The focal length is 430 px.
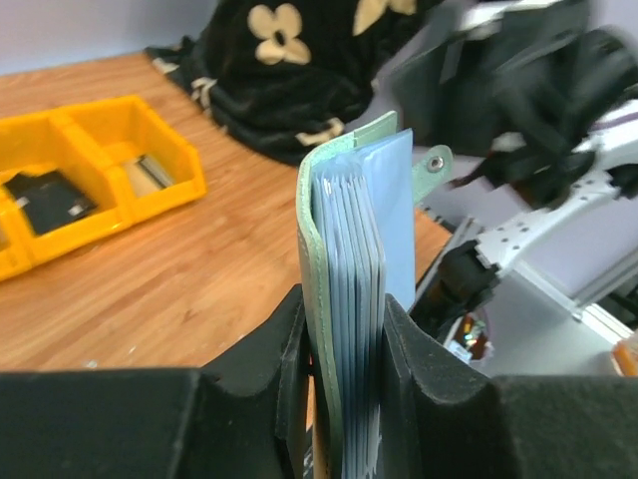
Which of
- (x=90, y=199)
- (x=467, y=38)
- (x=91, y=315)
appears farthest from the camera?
(x=90, y=199)

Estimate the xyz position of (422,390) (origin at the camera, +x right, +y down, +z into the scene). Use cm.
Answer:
(1.5, 2.2, 6.3)

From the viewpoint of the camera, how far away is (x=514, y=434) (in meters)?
0.035

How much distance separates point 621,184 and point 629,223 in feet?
0.896

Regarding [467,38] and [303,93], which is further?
[303,93]

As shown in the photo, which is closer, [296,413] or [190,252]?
[296,413]

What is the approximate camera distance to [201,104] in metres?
0.814

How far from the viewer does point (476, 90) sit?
0.268 metres

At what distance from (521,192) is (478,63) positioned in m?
0.158

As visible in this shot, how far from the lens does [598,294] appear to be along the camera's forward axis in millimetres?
826

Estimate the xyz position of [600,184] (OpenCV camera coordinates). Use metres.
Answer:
(0.364, -0.072, 0.528)

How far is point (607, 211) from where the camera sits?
750mm

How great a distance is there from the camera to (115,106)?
643 mm

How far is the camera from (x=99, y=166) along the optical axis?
55.3 centimetres

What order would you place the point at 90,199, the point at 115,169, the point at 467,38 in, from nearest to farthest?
1. the point at 467,38
2. the point at 115,169
3. the point at 90,199

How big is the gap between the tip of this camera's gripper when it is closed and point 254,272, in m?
0.490

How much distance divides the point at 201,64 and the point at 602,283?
886 millimetres

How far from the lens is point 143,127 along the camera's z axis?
2.202ft

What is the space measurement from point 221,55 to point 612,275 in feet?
2.752

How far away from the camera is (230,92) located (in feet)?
2.562

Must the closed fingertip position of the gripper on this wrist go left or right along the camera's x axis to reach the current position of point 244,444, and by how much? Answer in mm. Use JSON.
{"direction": "left", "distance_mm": 20}

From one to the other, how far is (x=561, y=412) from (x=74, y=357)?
0.533 m

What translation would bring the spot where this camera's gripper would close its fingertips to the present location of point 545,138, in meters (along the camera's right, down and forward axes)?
(0.116, -0.077, 0.083)

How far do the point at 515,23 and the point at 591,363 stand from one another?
732 millimetres

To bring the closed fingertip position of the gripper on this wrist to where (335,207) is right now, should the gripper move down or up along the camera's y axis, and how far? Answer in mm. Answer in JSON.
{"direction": "up", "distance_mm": 28}

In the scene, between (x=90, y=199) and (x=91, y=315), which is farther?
(x=90, y=199)

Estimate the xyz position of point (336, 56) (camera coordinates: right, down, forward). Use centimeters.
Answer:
(3.0, -30.4, 71.7)
